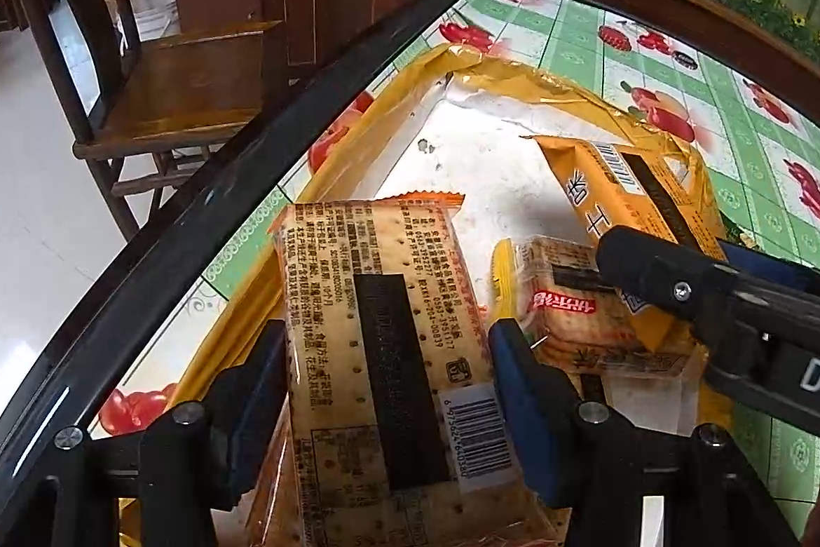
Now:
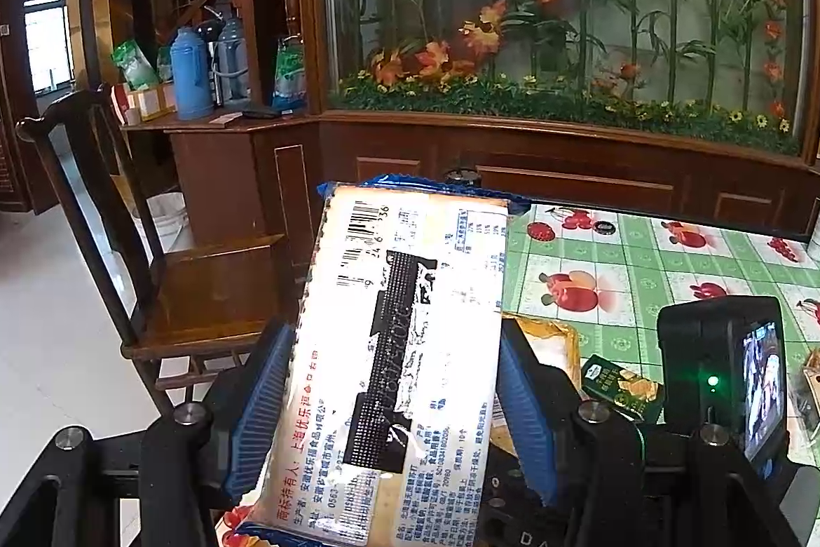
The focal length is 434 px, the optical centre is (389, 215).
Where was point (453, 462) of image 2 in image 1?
moved
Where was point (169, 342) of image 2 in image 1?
[130, 136]
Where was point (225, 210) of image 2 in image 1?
[219, 2]
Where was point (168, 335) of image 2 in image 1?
[131, 128]
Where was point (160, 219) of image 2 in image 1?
[144, 14]
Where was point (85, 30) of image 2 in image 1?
out of view
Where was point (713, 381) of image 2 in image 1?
moved
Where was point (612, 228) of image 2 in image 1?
[693, 63]
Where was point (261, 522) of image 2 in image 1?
on the gripper
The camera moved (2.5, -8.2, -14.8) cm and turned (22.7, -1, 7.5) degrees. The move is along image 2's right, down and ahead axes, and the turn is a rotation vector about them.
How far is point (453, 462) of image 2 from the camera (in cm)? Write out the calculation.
In image 1: it moved, so can't triangulate
Depth by eye ≈ 8.7 cm
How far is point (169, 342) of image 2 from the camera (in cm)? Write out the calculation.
In image 1: (130, 136)
Lens distortion: too large to triangulate
Depth by eye ≈ 78.3 cm
